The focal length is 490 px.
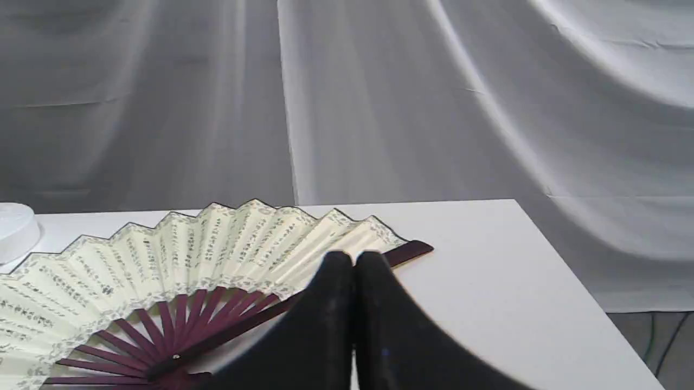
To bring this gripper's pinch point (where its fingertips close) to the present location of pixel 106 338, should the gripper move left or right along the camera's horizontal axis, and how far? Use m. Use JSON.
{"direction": "left", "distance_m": 0.217}

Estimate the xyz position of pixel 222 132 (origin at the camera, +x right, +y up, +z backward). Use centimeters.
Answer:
(-39.0, 10.0, -149.2)

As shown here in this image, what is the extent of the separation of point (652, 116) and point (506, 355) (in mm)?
1266

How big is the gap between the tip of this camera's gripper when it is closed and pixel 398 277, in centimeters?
42.3

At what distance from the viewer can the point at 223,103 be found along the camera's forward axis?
146.8 centimetres

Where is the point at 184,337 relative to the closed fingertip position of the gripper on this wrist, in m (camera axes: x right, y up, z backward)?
(-0.145, -0.119, -0.308)

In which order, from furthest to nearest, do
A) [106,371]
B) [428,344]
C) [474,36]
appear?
1. [474,36]
2. [106,371]
3. [428,344]

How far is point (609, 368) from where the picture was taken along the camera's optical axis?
0.40 m

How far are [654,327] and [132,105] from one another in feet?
5.67

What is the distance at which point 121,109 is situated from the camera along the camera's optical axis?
58.80 inches

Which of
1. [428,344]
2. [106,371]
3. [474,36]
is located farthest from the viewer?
[474,36]

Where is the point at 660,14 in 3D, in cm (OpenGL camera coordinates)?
(83.5, 40.8, -133.3)

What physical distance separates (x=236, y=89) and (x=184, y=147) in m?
0.25

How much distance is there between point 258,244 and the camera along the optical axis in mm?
583

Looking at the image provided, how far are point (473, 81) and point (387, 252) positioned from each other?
941 mm

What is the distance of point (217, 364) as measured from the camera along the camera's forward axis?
1.348 feet

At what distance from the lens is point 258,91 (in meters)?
1.45

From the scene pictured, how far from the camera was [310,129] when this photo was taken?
145.8 centimetres

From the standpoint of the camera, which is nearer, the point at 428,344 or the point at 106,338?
the point at 428,344

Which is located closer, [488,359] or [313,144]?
[488,359]

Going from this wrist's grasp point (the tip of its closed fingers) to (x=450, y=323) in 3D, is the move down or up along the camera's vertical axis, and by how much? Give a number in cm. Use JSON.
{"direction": "down", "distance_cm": 11.6}

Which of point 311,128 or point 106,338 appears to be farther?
point 311,128

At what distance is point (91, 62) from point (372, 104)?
0.84 metres

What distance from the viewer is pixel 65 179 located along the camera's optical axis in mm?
1555

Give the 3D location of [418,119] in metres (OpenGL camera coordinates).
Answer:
(0.198, 0.135, -1.431)

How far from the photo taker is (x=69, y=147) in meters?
1.53

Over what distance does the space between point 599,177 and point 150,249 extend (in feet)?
4.28
